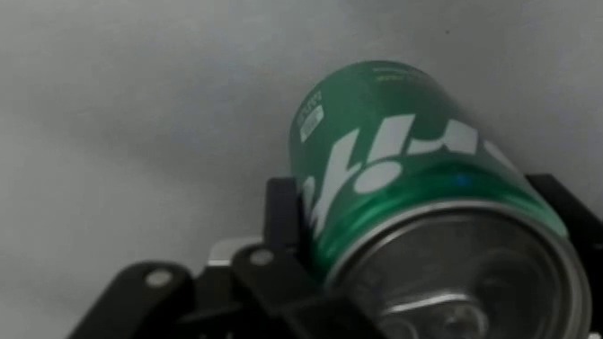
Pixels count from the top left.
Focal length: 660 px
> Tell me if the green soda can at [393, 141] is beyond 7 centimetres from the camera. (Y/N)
Y
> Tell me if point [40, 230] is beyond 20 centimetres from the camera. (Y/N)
Y
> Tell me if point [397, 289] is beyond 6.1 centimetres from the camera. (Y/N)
Y
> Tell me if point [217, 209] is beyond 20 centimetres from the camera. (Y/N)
Y
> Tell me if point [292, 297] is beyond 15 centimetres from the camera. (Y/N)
N
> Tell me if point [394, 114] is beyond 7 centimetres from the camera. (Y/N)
Y
